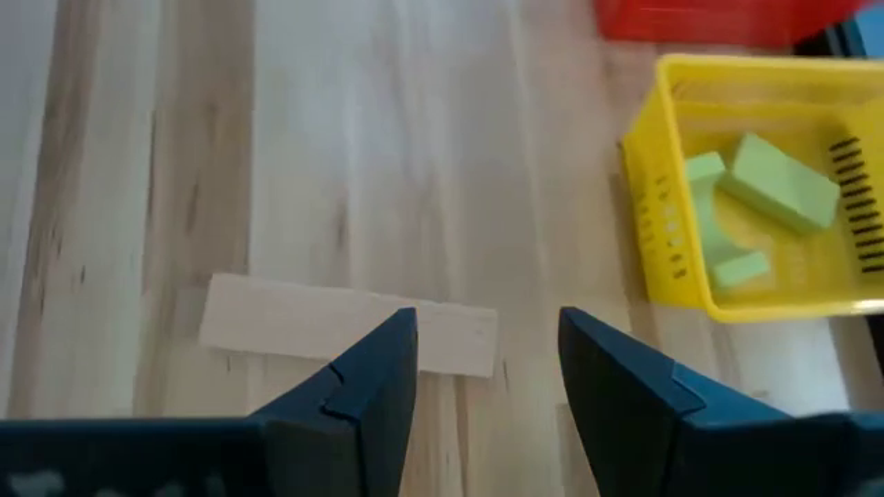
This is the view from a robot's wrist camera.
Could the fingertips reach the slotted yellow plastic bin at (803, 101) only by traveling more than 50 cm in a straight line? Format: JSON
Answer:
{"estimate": false}
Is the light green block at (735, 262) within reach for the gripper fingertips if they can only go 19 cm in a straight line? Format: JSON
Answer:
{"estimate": true}
